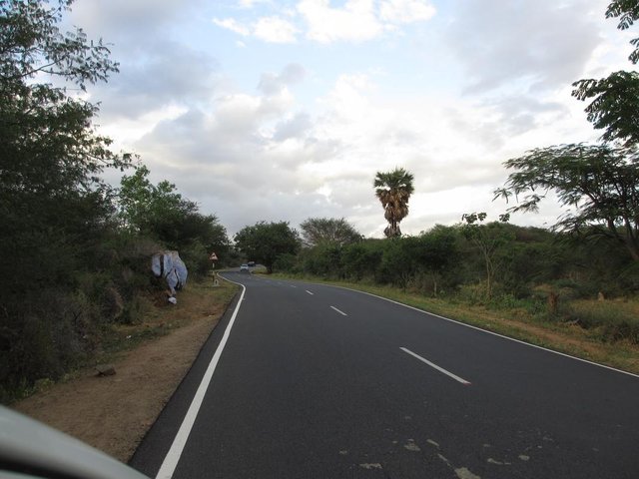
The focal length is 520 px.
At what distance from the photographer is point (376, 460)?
496cm

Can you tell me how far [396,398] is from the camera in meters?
7.21

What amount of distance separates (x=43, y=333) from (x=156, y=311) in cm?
956

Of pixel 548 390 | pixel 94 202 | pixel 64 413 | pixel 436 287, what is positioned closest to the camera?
pixel 64 413

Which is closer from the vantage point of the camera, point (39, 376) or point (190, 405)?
point (190, 405)

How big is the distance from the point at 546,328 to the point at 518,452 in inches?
514

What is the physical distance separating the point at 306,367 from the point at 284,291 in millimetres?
21076

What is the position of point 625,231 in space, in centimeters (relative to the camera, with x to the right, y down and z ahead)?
(1014, -28, 1738)

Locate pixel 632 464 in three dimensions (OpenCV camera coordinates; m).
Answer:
(3.02, 2.17, 5.06)

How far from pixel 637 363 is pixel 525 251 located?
20657mm

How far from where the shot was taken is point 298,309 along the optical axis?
1952cm

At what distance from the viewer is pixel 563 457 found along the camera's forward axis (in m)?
5.16

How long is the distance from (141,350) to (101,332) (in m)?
3.13

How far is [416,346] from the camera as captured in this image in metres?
11.6

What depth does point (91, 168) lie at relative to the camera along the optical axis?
10.8 meters

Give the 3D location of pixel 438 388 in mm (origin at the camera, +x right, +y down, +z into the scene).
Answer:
(1781, 2228, 7828)

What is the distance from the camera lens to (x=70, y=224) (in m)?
11.9

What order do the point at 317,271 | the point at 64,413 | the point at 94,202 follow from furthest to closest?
the point at 317,271
the point at 94,202
the point at 64,413

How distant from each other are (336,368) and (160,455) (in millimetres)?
4436

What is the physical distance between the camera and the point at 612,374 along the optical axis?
32.5ft

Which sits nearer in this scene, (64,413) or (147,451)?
(147,451)

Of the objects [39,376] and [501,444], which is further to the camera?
[39,376]

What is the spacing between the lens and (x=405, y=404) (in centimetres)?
691
